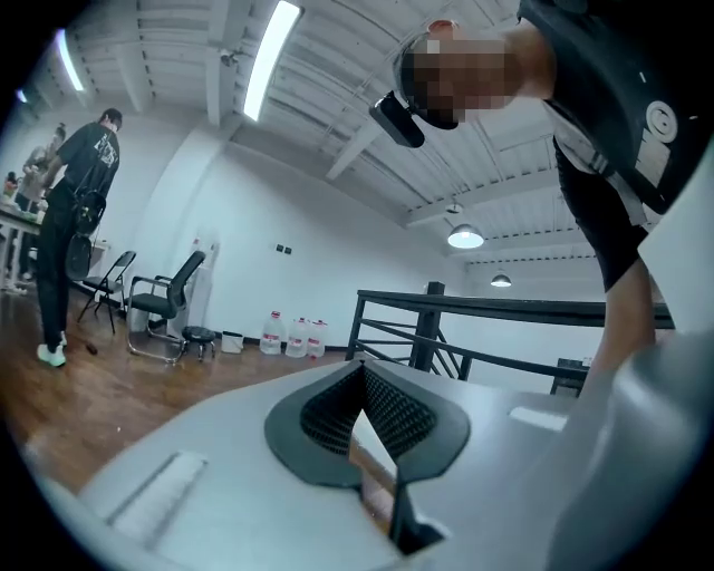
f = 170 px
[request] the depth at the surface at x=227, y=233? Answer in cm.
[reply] 177.3 centimetres
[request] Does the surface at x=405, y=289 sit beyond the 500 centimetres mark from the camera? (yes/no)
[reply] No
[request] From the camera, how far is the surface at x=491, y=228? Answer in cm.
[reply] 310.3 centimetres
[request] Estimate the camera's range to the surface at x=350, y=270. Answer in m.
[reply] 2.770 metres
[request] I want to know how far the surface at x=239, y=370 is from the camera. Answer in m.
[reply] 1.205 metres
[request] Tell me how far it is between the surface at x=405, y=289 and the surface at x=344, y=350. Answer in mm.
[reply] 1767 millimetres
